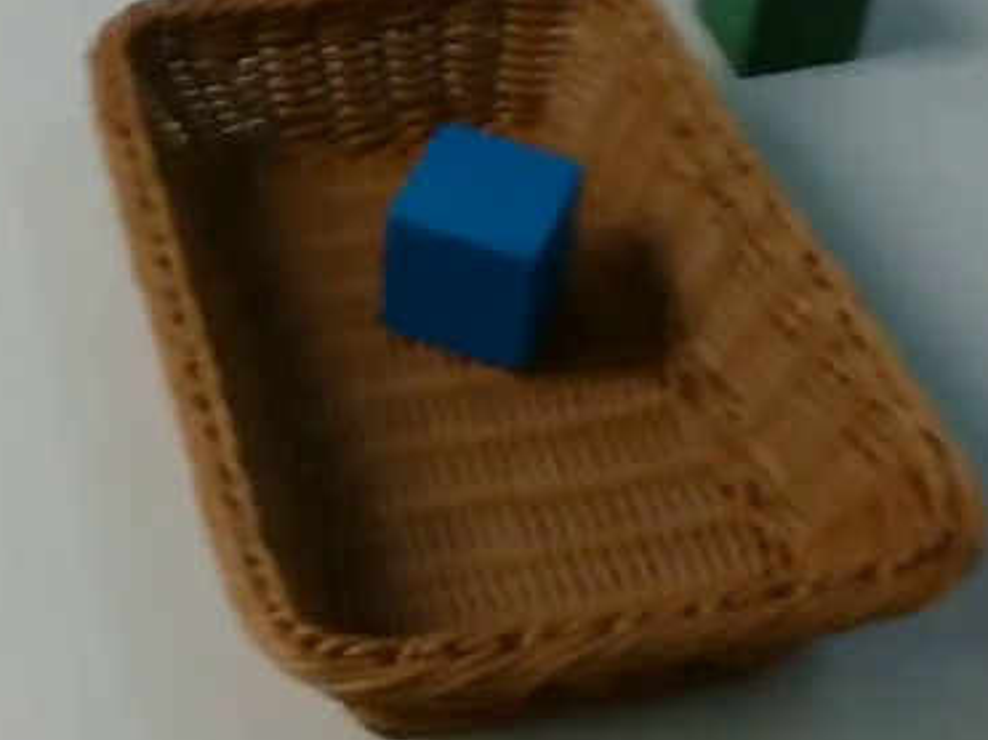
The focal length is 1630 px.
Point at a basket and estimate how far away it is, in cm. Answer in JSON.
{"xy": [723, 483], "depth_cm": 50.3}
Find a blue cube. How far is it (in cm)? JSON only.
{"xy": [480, 219], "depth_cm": 50.5}
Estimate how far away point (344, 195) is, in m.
0.596
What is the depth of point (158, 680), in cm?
47.7
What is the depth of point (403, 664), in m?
0.403
